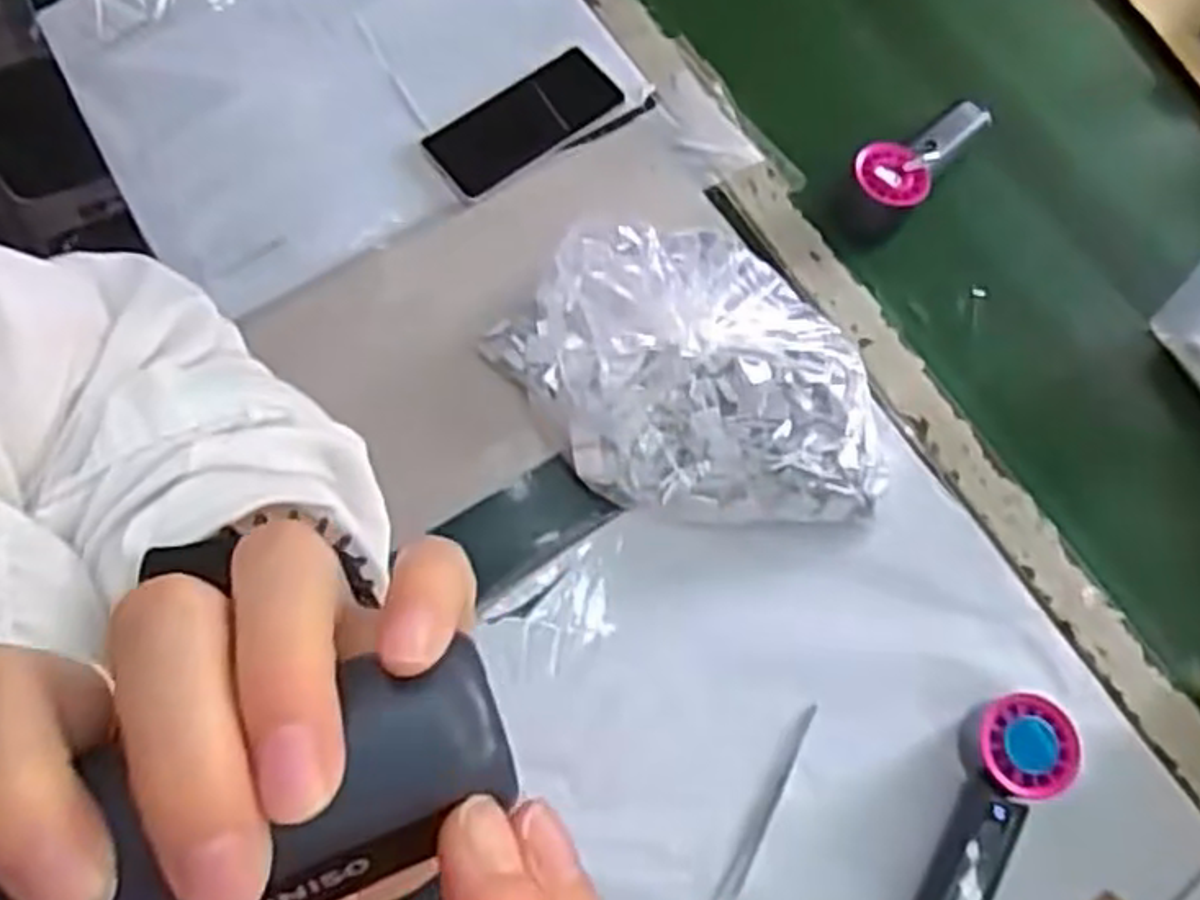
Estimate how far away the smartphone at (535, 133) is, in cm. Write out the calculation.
Edge pixels: (441, 172), (603, 71)
Real span across the view ≈ 15.2 cm
Span in pixels = √((603 − 441)² + (172 − 71)²) = 191 px
Focal length ≈ 1020 px
Distance from the camera = focal length × real span / span in pixels = 1020 × 15.2 / 191 = 81.2 cm
